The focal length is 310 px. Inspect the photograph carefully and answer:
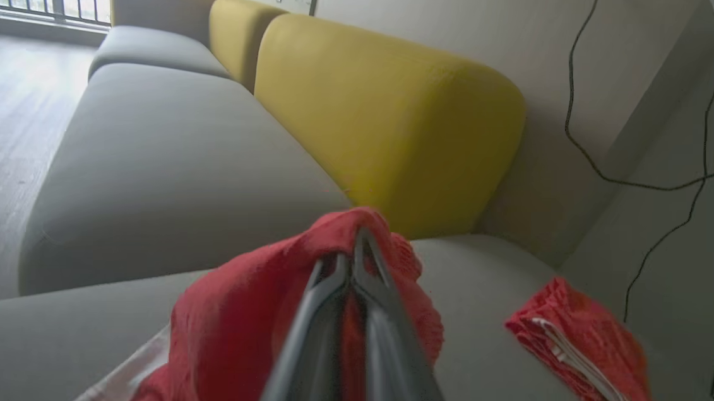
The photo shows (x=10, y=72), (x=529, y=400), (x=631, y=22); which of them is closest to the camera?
(x=529, y=400)

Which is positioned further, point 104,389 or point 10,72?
point 10,72

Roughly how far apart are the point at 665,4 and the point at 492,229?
532 mm

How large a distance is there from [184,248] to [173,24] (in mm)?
2107

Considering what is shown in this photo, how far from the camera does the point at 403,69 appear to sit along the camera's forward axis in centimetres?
62.3

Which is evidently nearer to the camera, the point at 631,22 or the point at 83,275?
the point at 83,275

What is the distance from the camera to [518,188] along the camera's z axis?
2.331ft

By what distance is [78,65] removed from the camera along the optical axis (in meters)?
1.85

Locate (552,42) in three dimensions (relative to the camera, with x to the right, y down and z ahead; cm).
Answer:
(42.1, -34.1, 64.9)

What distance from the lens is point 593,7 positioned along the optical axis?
1.928ft

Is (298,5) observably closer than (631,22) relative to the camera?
No

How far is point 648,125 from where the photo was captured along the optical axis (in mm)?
586

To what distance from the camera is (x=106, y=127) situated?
60.5 centimetres

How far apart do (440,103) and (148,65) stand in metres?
1.23

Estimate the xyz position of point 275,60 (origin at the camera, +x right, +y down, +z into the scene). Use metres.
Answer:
(-0.303, -0.518, 1.109)

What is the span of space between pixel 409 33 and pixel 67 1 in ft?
9.48

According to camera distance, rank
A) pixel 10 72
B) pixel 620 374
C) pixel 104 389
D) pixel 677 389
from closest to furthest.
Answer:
1. pixel 104 389
2. pixel 620 374
3. pixel 677 389
4. pixel 10 72

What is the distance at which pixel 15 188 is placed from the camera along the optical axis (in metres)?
0.84

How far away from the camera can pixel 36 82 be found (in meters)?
1.47

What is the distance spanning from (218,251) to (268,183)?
0.16 metres

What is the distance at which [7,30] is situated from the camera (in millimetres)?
1969

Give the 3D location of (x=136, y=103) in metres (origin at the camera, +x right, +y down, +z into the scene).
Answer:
(-0.565, -0.249, 0.747)

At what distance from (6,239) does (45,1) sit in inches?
103.34
